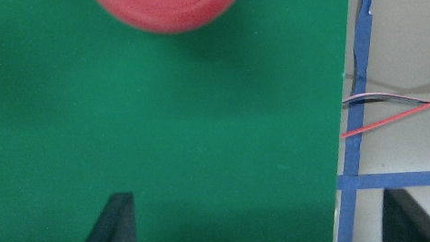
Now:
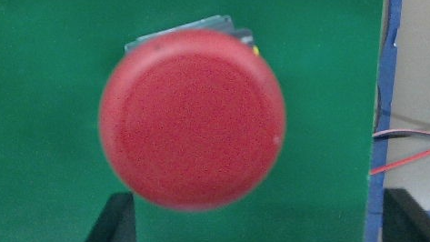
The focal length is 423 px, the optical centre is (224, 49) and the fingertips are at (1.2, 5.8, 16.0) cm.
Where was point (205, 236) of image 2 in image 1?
[189, 199]
